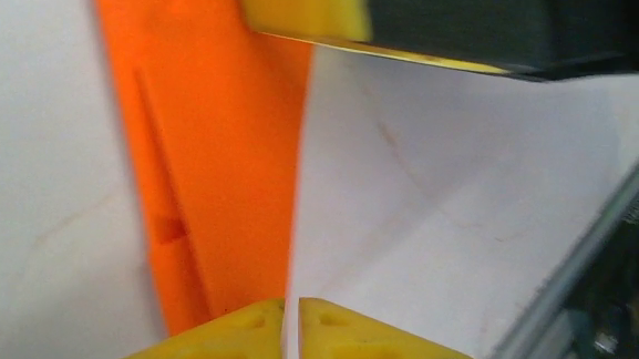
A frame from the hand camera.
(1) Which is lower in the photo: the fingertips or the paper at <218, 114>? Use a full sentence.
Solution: In the photo, the fingertips appear lower than the paper at <218, 114>.
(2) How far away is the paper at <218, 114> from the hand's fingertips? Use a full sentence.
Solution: Right now, the paper at <218, 114> is 5.2 cm from the gripper tips.
